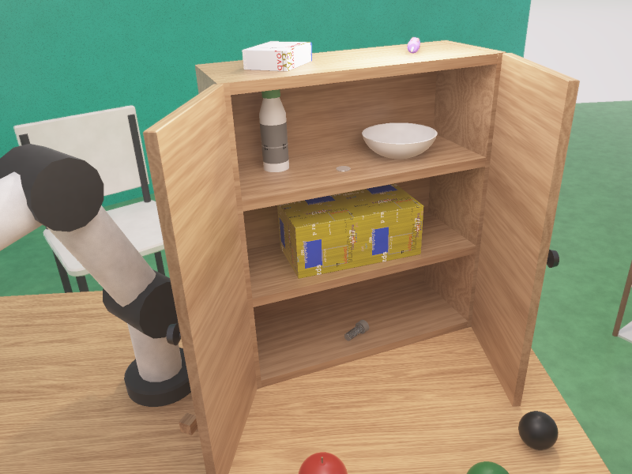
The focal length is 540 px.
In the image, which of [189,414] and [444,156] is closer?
[189,414]

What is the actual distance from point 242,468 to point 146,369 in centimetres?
24.7

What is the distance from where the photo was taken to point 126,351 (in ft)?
3.538

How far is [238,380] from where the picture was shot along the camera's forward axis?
843 mm

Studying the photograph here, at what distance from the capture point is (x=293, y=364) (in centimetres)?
100.2

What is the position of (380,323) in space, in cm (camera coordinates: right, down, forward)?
(13.1, 17.7, 110.5)

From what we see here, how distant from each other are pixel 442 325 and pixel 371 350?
0.165m

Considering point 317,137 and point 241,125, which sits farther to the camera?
point 317,137

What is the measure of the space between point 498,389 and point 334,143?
0.530 meters

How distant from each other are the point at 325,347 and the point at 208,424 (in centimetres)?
36.9

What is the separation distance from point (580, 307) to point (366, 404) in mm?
1654

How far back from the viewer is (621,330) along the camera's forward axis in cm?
208.2

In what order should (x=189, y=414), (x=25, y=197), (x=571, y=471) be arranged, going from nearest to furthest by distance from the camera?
(x=25, y=197), (x=571, y=471), (x=189, y=414)

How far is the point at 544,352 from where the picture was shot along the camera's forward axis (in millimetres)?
1998

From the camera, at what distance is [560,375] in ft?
6.192

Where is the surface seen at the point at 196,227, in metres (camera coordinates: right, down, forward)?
(-0.142, -0.012, 0.643)

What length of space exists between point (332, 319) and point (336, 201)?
0.274 meters

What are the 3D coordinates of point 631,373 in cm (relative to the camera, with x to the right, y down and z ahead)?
(109.9, 47.4, 188.5)

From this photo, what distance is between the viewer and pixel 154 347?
913 millimetres

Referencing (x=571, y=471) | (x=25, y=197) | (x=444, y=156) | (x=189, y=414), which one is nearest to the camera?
(x=25, y=197)

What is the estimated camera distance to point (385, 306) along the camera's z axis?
3.794 feet

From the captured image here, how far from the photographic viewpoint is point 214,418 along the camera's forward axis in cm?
73.4
